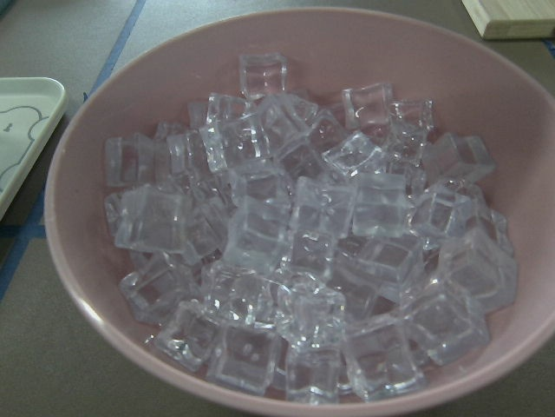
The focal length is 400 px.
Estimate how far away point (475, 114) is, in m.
0.198
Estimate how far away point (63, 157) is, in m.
0.155
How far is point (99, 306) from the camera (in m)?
0.120
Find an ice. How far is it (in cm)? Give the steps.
Pixel: (263, 73)
Endpoints: (239, 78), (286, 74)
Apparent size = √((286 − 239)² + (78 − 74)²) = 47 px
True size ≈ 2.6 cm
Depth = focal length × true size / apparent size = 400 × 2.6 / 47 = 22.1 cm
